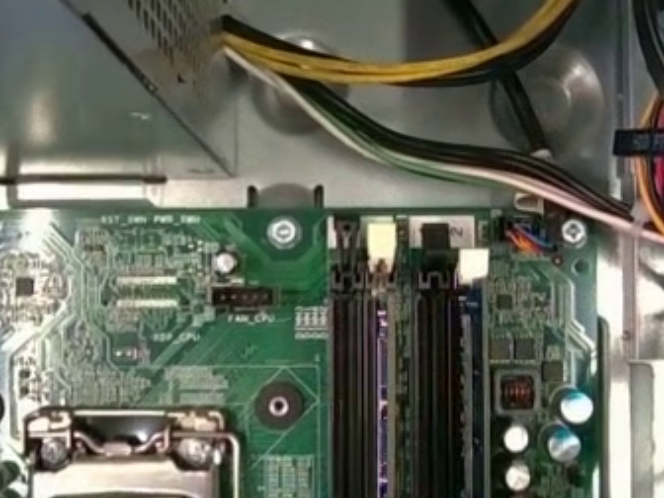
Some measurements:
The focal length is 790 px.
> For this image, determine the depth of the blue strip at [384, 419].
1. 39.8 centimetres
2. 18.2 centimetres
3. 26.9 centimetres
2.
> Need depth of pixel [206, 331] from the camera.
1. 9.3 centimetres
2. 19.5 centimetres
2.
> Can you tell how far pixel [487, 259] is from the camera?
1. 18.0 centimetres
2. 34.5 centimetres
1.
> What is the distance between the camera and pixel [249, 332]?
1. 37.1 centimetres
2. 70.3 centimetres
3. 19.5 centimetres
3.
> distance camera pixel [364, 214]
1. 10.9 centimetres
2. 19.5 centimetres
2.
